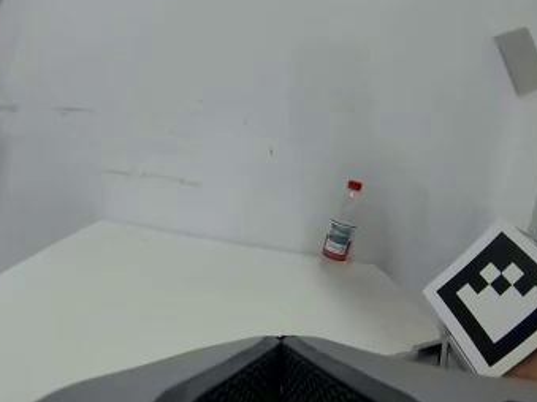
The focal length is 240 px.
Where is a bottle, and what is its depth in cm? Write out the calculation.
Pixel: (339, 238)
Edge pixels: (333, 260), (355, 181)
Span in the image = √((355 - 333)² + (260 - 181)²) = 82 px
Physical span ≈ 20.0 cm
Depth = focal length × physical span / span in the image = 240 × 20.0 / 82 = 58.5 cm
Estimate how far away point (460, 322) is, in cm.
10.1
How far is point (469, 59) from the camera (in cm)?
60.3
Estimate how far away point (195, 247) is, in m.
0.582
